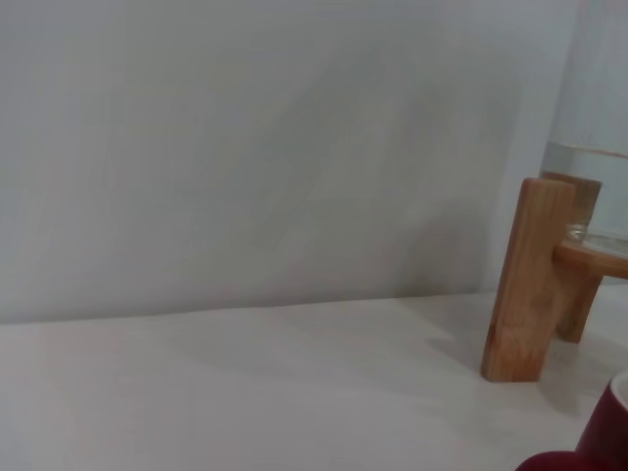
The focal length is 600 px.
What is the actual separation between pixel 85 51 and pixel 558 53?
1.451 ft

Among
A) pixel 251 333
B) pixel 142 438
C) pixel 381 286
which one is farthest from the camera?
pixel 381 286

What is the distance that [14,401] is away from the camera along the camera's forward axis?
0.313m

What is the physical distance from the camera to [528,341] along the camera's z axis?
41.5 cm

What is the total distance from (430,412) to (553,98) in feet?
1.268

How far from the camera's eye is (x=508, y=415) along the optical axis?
37.4 centimetres

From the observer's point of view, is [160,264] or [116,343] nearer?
[116,343]

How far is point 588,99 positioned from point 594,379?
0.676 ft

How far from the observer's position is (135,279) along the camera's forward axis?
448mm

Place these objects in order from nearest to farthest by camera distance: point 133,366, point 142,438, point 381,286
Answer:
point 142,438, point 133,366, point 381,286

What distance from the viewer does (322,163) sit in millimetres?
496

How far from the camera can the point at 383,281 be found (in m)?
0.566

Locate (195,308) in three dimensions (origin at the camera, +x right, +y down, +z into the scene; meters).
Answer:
(-0.089, 0.056, 0.479)

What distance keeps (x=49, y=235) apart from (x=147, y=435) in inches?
7.00

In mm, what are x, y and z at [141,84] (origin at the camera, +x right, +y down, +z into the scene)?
(-112, -104, 408)

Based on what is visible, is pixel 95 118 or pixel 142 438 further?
pixel 95 118

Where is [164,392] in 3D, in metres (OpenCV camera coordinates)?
(-0.081, 0.088, 0.341)

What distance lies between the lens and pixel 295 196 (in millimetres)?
493

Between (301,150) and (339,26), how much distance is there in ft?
0.324

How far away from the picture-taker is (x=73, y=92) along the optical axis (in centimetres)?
38.9

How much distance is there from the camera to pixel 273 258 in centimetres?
50.0

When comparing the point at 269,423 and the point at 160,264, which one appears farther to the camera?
the point at 160,264

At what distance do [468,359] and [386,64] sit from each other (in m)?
0.246
